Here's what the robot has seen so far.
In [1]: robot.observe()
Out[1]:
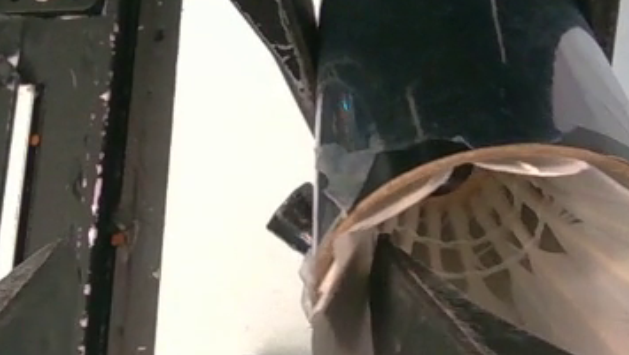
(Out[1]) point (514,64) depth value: 0.15 metres
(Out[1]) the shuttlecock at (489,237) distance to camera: 0.18 metres
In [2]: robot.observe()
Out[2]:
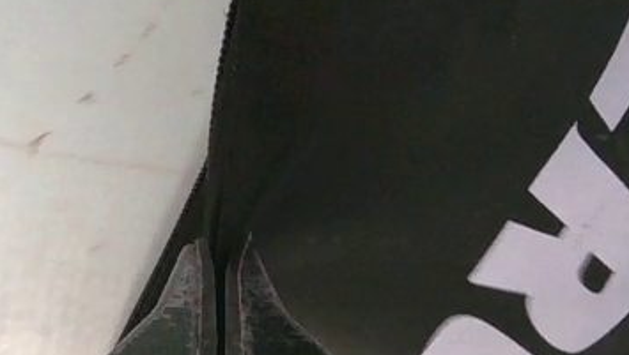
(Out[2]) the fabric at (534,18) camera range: 0.22 metres
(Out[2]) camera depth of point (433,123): 0.22 metres
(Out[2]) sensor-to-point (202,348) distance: 0.09 metres
